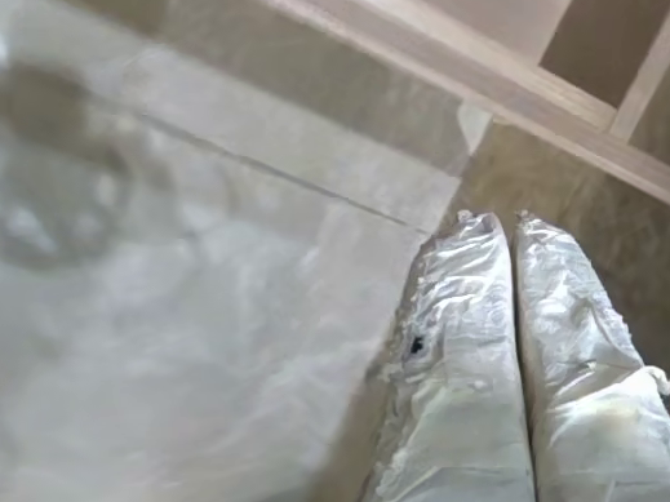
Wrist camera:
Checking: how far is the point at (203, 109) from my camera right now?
about 0.829 m
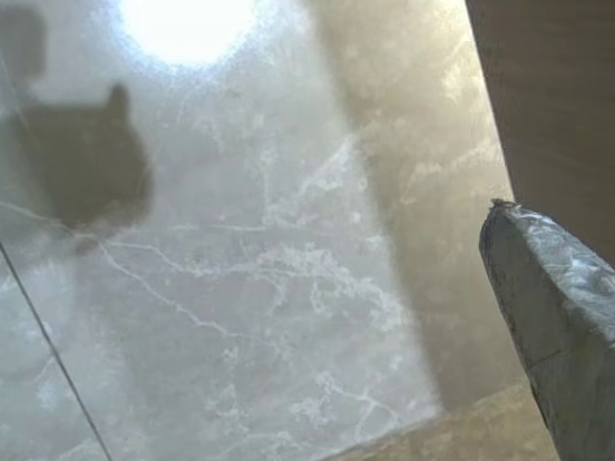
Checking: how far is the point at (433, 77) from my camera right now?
about 0.680 m
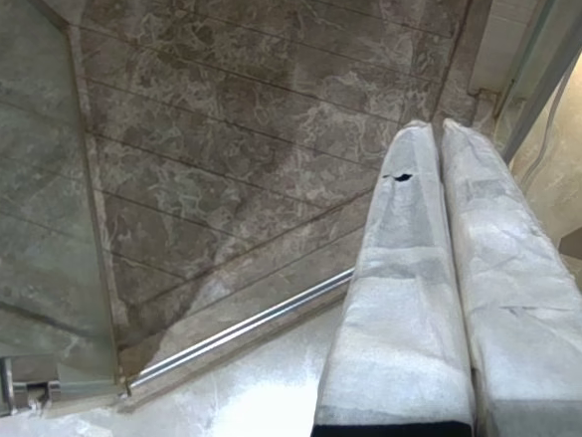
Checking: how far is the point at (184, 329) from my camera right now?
about 0.886 m
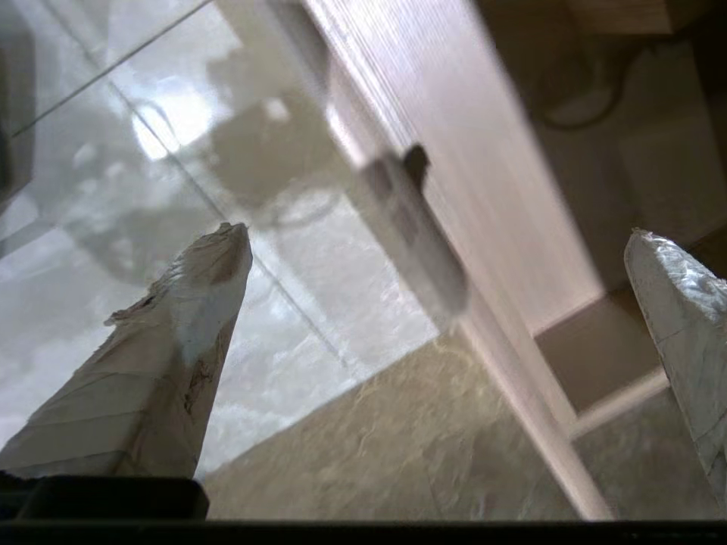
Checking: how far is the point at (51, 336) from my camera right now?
about 0.739 m
